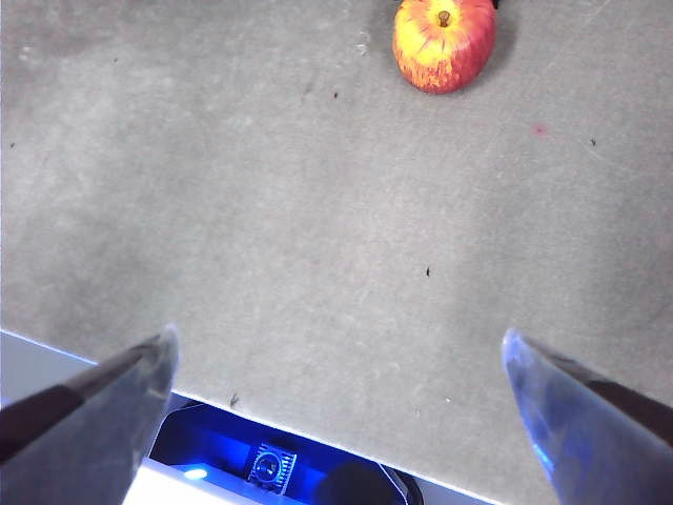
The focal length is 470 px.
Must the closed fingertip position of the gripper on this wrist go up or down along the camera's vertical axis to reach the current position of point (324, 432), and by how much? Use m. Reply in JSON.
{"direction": "down", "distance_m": 0.094}

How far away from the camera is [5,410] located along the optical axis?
2.63 inches

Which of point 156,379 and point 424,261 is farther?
point 424,261

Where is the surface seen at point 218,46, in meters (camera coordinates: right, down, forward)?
(-0.112, -0.180, 0.421)

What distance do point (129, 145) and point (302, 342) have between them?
0.230 metres

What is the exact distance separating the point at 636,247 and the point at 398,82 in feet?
0.689

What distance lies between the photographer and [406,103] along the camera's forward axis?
373 mm

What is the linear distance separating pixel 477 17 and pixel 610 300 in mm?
202

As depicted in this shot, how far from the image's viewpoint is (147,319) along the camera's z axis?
0.360 metres

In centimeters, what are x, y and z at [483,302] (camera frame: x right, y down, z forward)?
(9.3, 3.5, 32.0)

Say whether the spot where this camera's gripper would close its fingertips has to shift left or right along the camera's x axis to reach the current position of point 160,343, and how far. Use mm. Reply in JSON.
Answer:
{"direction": "left", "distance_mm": 37}

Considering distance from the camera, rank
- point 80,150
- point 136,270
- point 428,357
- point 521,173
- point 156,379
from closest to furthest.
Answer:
point 156,379, point 428,357, point 521,173, point 136,270, point 80,150

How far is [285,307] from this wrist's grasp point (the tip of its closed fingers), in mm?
215

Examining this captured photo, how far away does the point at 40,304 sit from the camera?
0.379m

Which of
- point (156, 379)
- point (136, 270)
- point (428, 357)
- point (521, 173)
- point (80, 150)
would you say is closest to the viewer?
point (156, 379)

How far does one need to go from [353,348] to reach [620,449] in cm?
27.4

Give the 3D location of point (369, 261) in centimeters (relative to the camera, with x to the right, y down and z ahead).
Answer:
(1.8, 0.8, 34.2)

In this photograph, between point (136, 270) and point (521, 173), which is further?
point (136, 270)

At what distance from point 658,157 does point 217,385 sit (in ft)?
1.128

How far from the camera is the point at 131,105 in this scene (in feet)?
1.376

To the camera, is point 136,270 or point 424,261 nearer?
point 424,261

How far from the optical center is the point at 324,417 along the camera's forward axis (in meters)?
0.316

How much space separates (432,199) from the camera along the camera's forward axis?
0.347 metres

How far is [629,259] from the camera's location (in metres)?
0.310

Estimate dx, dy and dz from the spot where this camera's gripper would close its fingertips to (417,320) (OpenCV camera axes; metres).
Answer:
(0.050, 0.022, 0.191)

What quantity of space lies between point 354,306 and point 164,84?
0.263 metres

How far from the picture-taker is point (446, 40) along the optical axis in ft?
1.021
